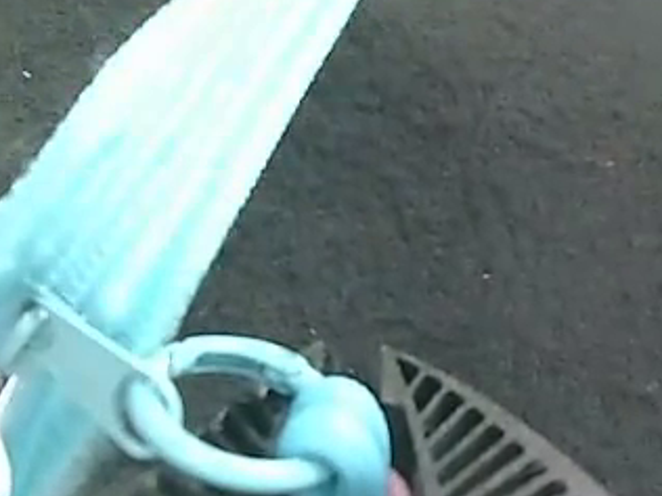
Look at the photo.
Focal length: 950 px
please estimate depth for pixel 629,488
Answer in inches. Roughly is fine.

Around 10 inches.

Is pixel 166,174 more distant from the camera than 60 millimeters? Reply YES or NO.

YES

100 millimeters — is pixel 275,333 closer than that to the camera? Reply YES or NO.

NO

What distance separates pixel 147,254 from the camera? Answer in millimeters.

Approximately 117 millimeters.

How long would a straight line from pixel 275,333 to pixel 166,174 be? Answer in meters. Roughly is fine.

About 0.13 meters.

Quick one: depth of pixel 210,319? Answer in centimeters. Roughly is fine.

24 centimeters.

